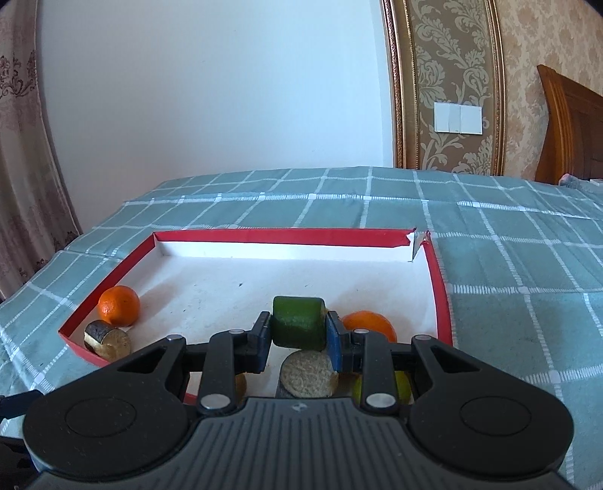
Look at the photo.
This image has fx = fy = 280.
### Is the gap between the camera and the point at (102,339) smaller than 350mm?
yes

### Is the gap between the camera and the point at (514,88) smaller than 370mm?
no

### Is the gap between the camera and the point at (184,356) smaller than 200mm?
yes

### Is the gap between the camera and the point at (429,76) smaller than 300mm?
no

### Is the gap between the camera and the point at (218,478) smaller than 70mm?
yes

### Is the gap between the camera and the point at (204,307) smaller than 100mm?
no

